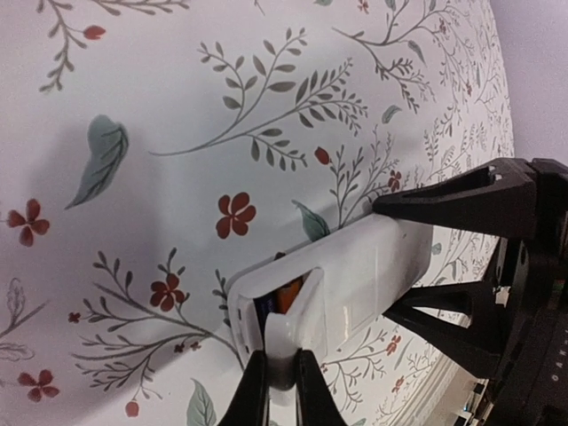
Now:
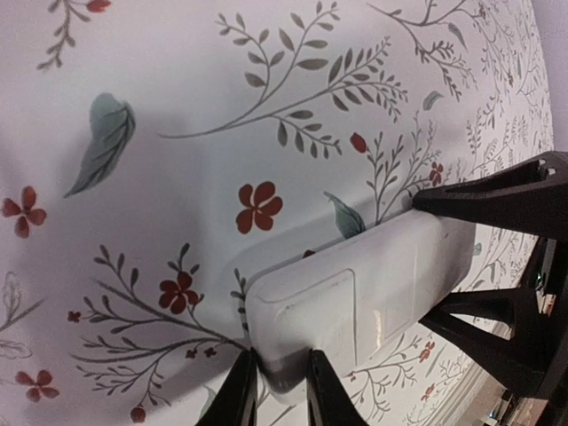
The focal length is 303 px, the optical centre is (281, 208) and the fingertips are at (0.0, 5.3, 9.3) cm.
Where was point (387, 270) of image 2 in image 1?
[350, 267]
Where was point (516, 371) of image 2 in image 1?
[475, 355]
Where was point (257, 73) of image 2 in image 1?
[234, 96]
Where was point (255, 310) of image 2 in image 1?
[237, 307]
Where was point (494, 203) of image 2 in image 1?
[446, 207]
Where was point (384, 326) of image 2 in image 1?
[351, 318]
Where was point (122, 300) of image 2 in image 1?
[118, 300]
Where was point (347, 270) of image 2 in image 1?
[316, 268]
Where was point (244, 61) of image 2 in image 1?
[222, 86]
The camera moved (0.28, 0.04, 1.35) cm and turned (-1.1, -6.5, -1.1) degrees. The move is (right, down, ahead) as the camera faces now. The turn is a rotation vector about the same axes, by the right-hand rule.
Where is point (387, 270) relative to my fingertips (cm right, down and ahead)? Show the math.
Match in image 1: (350, 267)
Lens distortion: small
Corrected for the turn = (350, 267) rotated by (1.1, 6.5, 1.1) degrees = (386, 265)
Shift in y = 265 - 270 = -5 px, too small to triangulate
Estimated depth ≈ 10.4 cm
Right of the camera ≈ 3.9 cm
Down from the camera ≈ 2.3 cm
From the fingertips = (right, down, depth) - fingertips = (3.9, 2.3, 10.4) - (0.0, 5.3, 9.3) = (3.9, -3.0, 1.1) cm
Would the fingertips close on that exact spot? no
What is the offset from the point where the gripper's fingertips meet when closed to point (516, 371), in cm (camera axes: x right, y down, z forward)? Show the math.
Match in image 1: (475, 355)
Lens distortion: too large to triangulate
Estimated depth ≈ 9.1 cm
Right of the camera ≈ 10.2 cm
Down from the camera ≈ 7.1 cm
From the fingertips = (right, down, depth) - fingertips = (10.2, 7.1, 9.1) - (0.0, 5.3, 9.3) = (10.2, 1.8, -0.2) cm
Would the fingertips close on that exact spot? no
